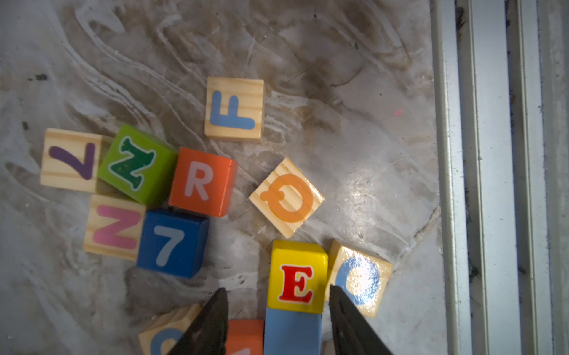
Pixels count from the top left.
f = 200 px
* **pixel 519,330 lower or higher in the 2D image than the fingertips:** lower
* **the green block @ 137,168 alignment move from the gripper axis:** 7 cm to the left; 5 cm up
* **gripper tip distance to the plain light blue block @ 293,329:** 2 cm
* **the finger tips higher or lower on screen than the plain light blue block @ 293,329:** higher
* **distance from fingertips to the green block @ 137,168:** 9 cm
